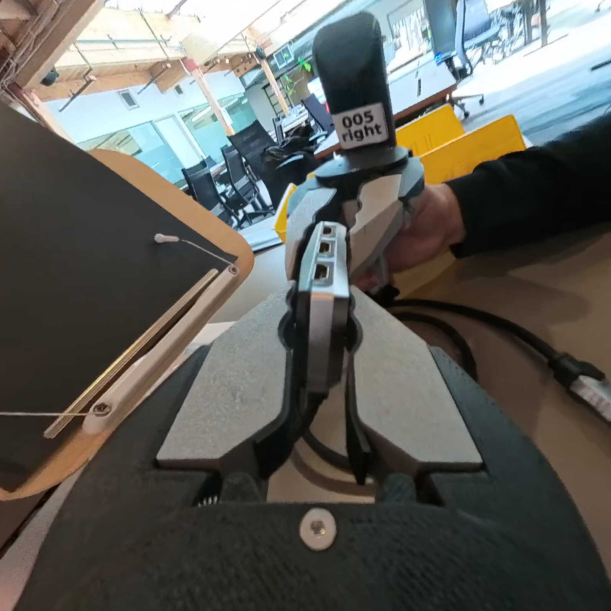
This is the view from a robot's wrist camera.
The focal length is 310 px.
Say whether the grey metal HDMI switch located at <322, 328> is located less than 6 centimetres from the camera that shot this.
nope
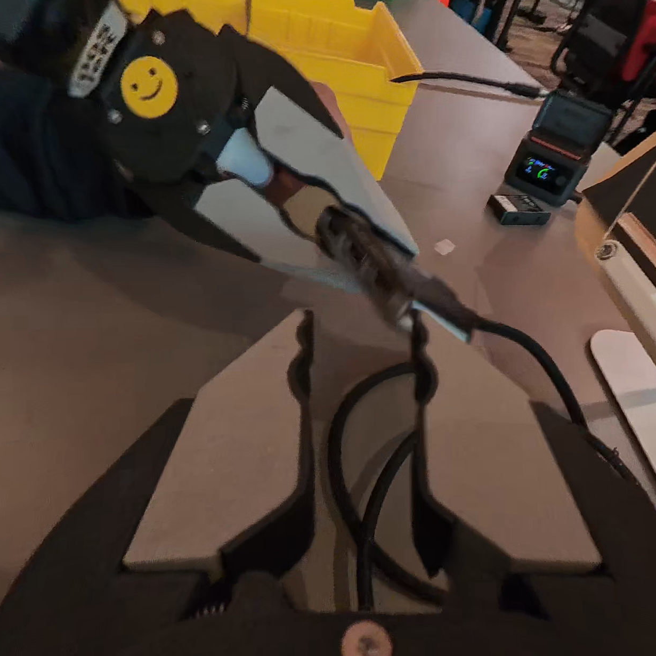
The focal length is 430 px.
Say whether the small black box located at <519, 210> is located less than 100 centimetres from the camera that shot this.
yep
